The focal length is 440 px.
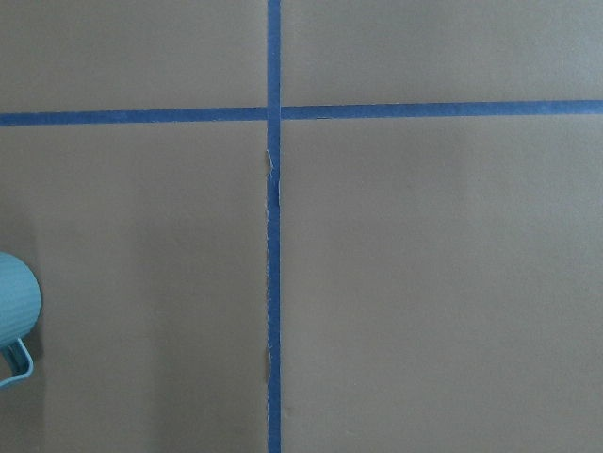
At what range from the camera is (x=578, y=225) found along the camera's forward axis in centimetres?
32.0

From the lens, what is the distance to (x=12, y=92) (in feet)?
1.135

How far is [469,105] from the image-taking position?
1.062 feet

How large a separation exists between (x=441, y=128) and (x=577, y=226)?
122 mm

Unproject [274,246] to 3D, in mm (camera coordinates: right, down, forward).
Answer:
(-21, 17, 333)

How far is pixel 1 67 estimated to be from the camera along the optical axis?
1.137 feet

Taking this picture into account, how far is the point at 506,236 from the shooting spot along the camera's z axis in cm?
32.3

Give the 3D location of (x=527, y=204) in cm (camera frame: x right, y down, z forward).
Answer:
(16.6, -1.5, 32.2)

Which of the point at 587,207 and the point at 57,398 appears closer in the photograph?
the point at 587,207

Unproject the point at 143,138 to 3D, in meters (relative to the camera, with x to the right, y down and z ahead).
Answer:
(-0.124, -0.068, 0.339)

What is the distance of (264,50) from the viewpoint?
0.333 metres

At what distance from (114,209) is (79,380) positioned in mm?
139

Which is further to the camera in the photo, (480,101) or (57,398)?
(57,398)

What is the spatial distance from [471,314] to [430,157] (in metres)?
0.121

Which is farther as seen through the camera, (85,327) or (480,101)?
(85,327)

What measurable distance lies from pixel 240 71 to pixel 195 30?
4.8 centimetres

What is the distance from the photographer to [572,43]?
0.319 m

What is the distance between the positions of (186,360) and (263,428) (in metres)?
0.079

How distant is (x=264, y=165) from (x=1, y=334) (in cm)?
22.1

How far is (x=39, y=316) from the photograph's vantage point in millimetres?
347

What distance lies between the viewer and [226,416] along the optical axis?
33.7 cm
